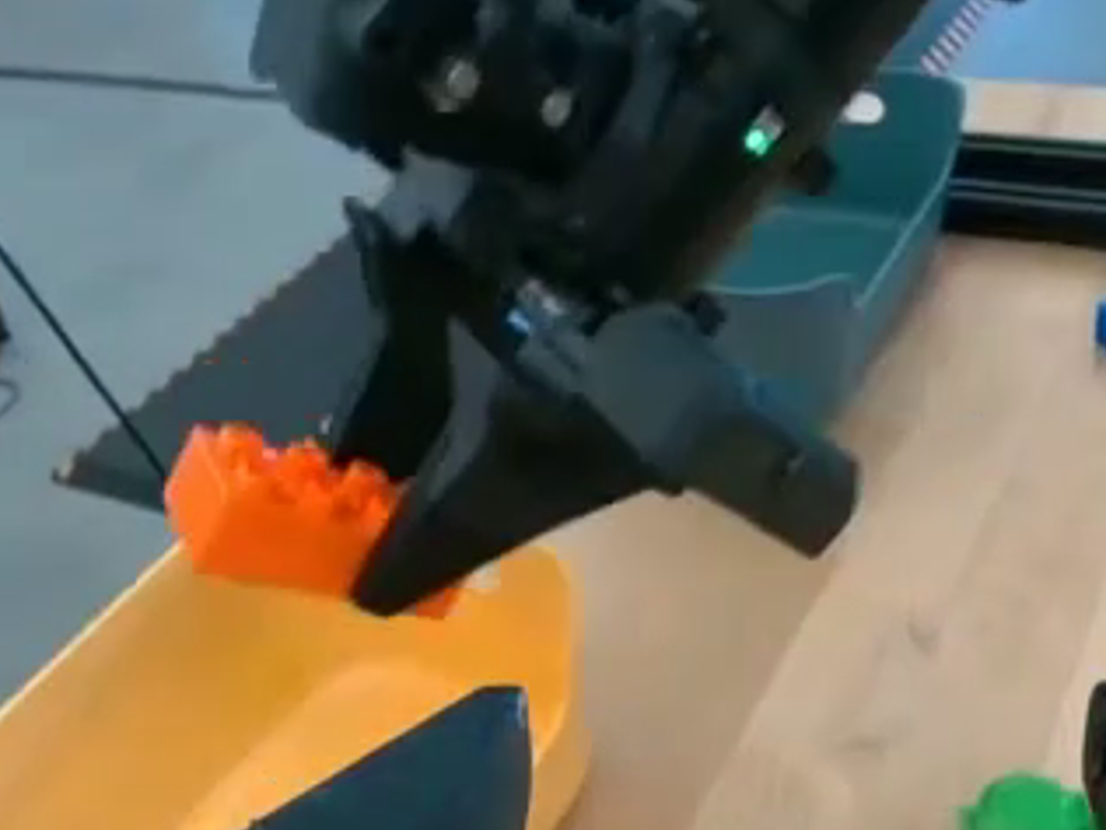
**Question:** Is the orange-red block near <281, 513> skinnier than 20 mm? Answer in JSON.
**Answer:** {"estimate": false}

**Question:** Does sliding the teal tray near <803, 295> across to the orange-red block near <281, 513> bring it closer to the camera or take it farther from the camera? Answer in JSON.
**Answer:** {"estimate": "closer"}

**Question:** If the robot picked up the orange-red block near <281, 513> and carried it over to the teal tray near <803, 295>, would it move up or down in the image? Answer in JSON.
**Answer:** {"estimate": "up"}

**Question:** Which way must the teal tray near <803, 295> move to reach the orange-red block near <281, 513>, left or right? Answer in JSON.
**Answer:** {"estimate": "left"}

